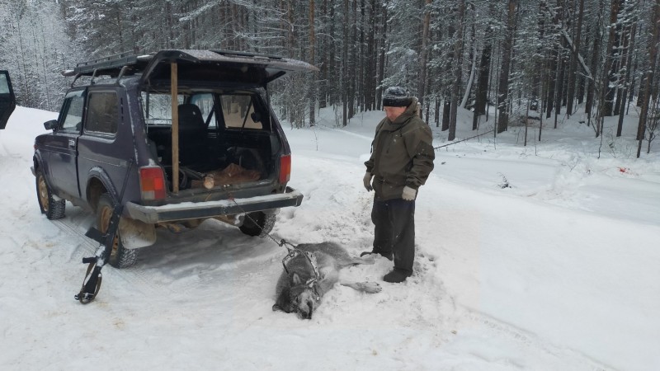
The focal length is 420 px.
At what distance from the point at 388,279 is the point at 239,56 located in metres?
2.63

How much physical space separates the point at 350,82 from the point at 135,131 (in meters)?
27.0

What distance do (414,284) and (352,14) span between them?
93.4 ft

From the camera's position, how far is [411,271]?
4.08 m

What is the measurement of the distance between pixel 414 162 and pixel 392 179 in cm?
29

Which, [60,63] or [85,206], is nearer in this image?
[85,206]

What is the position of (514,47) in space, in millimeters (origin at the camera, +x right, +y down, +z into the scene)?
(9172, -6874, 20812)

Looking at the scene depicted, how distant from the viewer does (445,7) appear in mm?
18344

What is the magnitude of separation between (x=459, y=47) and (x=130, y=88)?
16.9 m

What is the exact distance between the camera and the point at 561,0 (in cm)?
2530

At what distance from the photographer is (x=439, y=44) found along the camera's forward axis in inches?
790

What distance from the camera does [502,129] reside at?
74.4 feet

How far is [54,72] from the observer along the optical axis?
51750mm

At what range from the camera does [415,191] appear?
3846mm

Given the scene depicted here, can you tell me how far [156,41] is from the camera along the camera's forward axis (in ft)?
96.6

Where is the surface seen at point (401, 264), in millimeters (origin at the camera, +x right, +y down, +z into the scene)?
(690, 762, 4047)

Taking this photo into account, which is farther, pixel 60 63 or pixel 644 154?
pixel 60 63

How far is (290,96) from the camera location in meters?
20.2

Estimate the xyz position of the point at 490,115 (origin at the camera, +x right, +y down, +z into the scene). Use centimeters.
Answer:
(1110, -488, 2894)

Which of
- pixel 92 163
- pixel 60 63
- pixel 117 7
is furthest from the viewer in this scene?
pixel 60 63

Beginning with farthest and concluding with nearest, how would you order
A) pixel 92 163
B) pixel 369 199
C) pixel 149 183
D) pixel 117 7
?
pixel 117 7
pixel 369 199
pixel 92 163
pixel 149 183

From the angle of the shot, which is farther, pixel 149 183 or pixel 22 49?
pixel 22 49

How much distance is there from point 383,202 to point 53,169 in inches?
177
